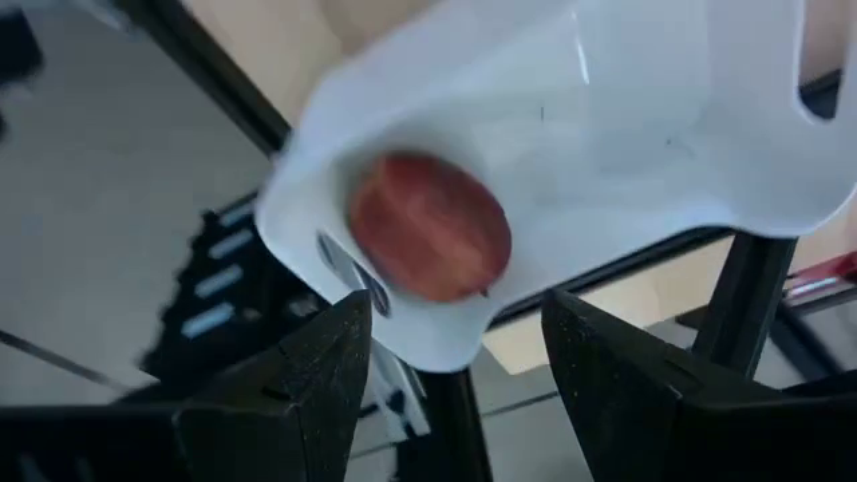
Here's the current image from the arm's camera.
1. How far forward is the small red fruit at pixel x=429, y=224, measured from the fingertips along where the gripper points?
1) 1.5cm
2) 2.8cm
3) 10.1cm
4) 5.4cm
3) 10.1cm
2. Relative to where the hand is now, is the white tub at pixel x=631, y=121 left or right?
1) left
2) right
2) right
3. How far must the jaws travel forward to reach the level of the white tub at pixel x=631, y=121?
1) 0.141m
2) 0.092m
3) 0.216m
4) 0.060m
1) 0.141m
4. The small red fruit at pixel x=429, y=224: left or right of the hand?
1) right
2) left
2) left
